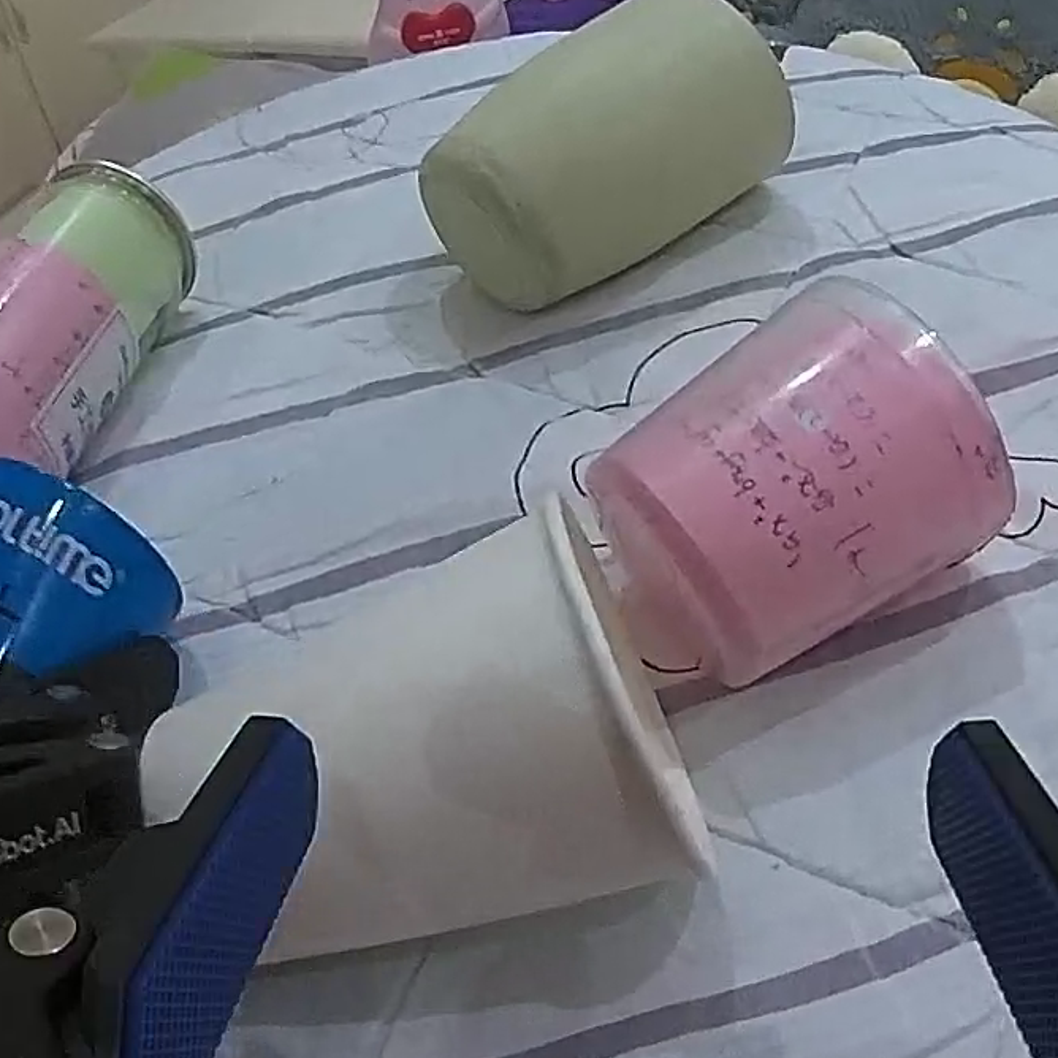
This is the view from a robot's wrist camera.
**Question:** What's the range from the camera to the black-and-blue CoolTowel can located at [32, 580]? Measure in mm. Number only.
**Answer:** 176

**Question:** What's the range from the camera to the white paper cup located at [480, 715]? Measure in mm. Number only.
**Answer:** 137

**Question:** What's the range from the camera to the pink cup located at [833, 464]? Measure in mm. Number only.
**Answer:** 179

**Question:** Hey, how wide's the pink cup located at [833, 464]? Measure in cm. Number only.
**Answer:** 7.6

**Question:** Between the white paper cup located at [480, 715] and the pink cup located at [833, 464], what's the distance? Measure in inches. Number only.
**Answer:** 3.2

